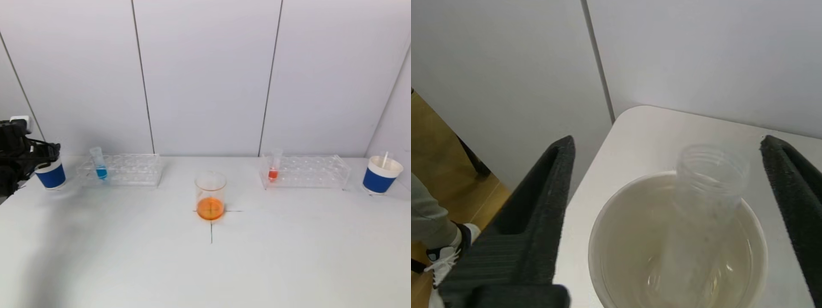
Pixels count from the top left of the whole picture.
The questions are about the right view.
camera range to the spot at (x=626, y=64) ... 30.0 centimeters
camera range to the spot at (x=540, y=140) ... 54.6 centimeters
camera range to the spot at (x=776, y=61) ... 23.1 centimeters
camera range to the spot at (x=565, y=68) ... 34.6 centimeters
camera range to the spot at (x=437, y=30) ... 40.0 centimeters
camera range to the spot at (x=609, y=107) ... 37.3 centimeters
